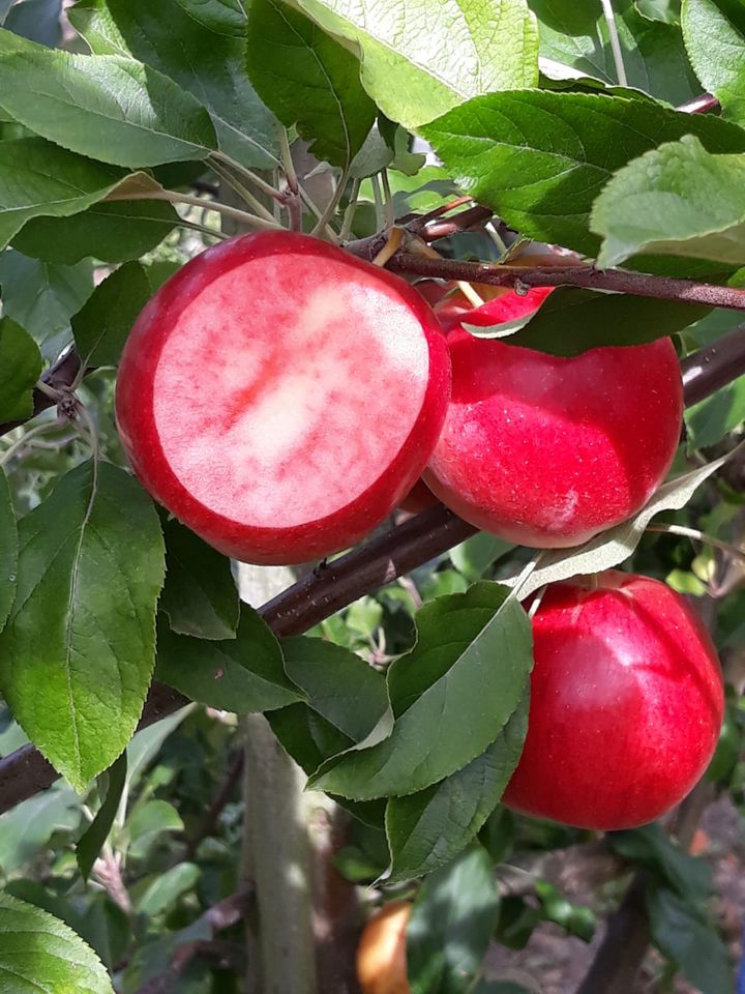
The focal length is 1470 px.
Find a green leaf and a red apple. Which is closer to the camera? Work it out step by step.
Green leaf: pixel (441, 697), depth ~ 36.5 cm
Red apple: pixel (280, 397), depth ~ 30.9 cm
Comparison: 30.9 < 36.5
Answer: red apple
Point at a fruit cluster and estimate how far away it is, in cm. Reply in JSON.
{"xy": [488, 435], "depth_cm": 35.4}
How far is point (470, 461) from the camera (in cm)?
35.5
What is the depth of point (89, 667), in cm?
32.3
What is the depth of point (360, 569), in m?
0.400
